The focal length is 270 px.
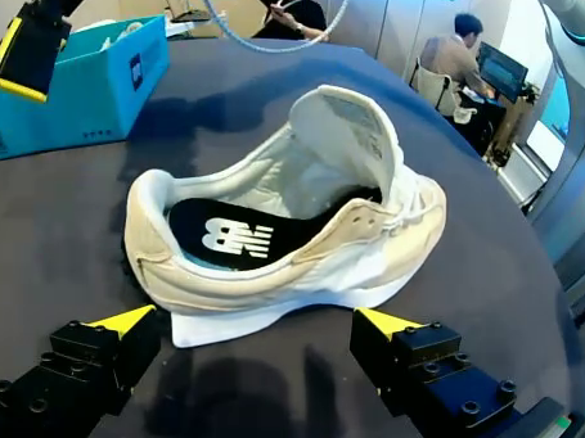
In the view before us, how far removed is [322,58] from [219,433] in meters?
0.833

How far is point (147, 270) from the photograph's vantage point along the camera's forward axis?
0.126 meters

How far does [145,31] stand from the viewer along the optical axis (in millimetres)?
347

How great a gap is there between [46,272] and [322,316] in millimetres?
262

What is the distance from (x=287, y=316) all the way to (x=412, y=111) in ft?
1.694

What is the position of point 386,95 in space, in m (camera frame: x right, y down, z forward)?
(0.223, -0.277, 0.555)

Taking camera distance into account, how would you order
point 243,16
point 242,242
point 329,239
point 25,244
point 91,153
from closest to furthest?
point 329,239
point 242,242
point 25,244
point 91,153
point 243,16

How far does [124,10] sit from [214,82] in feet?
7.760

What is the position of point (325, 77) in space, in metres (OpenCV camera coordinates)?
(0.085, -0.324, 0.567)

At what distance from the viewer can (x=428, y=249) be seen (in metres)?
0.216

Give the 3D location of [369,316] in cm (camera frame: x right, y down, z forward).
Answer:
(3.0, 3.7, 9.6)

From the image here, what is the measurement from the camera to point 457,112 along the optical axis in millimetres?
1651

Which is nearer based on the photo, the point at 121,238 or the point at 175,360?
the point at 175,360

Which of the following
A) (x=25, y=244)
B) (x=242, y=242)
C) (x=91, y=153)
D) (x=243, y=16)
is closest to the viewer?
(x=242, y=242)

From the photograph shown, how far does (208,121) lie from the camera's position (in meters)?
0.376

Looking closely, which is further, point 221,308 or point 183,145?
point 183,145

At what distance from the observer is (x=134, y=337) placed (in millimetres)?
75

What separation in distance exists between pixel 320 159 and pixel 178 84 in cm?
43.5

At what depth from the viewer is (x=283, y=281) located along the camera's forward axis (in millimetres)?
140

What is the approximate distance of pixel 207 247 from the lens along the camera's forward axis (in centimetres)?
14.6

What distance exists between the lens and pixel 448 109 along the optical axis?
1670mm

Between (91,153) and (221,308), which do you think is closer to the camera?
(221,308)

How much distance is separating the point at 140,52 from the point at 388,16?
6.844 feet
